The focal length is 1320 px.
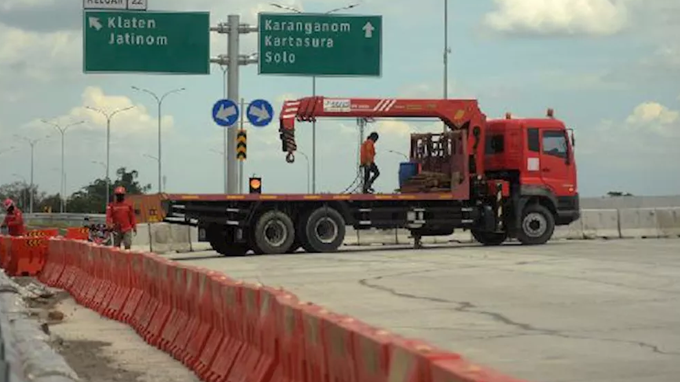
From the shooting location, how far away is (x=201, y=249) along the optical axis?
35.6 metres

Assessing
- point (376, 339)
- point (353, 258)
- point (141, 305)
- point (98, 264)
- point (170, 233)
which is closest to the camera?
point (376, 339)

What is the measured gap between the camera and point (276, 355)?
891cm

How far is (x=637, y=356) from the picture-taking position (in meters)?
11.6

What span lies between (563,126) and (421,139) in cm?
354

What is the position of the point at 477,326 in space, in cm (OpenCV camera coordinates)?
(147, 145, 1417)

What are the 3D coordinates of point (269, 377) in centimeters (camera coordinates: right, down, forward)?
(-48, 127, 903)

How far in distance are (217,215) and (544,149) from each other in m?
8.42

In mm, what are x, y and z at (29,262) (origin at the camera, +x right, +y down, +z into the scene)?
(-6634, 1519, 28227)

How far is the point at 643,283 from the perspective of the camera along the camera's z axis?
19.6 m

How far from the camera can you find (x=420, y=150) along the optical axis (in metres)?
33.4

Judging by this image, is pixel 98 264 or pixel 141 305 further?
pixel 98 264

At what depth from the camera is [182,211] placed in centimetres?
2909

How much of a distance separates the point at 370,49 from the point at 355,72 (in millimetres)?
761

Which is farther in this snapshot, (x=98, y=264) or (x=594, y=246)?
(x=594, y=246)

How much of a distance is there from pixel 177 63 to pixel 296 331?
27744mm

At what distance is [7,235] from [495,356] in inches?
945

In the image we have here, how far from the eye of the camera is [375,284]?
67.2 ft

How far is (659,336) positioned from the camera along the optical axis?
42.4ft

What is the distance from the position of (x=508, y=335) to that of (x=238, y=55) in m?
24.0

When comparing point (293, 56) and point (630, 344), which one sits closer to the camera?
point (630, 344)

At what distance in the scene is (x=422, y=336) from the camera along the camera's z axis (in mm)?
13405

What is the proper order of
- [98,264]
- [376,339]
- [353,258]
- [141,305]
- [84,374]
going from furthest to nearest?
[353,258], [98,264], [141,305], [84,374], [376,339]
